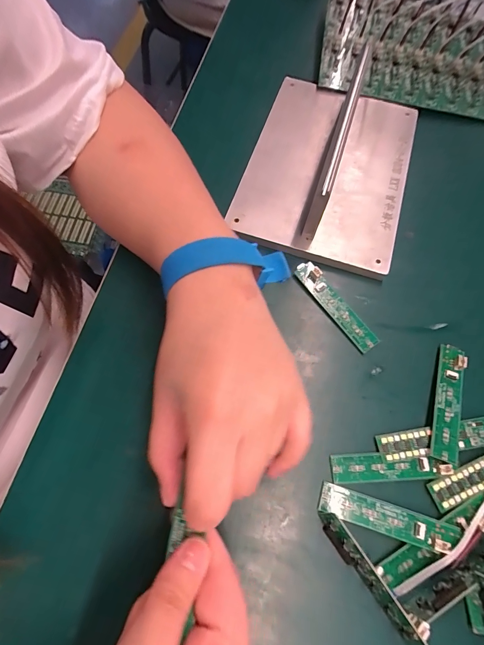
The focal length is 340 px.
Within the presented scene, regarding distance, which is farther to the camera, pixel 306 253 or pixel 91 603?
pixel 306 253

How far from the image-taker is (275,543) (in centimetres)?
20.5

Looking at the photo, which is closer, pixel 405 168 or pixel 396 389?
pixel 396 389

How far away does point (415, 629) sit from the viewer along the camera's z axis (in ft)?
0.581

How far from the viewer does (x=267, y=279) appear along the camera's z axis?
0.693 feet

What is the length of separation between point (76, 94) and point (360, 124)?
0.843 ft

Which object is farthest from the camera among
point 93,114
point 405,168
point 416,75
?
point 416,75

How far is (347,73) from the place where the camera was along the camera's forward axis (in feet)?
1.162

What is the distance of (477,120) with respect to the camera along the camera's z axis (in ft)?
1.100

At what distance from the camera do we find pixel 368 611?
194 mm

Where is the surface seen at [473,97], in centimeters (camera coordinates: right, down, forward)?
(23.5, -22.8, 33.9)

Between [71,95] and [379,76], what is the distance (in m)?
0.299

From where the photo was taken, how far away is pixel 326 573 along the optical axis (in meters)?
0.202

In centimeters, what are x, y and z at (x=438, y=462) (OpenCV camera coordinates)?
(12.7, 9.1, 21.7)

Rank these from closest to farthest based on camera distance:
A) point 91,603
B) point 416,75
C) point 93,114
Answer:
point 91,603, point 93,114, point 416,75

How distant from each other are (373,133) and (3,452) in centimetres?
41.2

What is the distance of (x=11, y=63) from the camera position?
19.0 cm

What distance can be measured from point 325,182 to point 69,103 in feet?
0.585

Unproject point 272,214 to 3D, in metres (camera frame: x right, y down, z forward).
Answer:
(0.026, -0.093, 0.287)

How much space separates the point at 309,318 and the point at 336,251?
61 mm

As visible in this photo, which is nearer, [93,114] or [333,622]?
[333,622]

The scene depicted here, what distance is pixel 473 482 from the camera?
0.216 m

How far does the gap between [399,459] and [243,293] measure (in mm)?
152
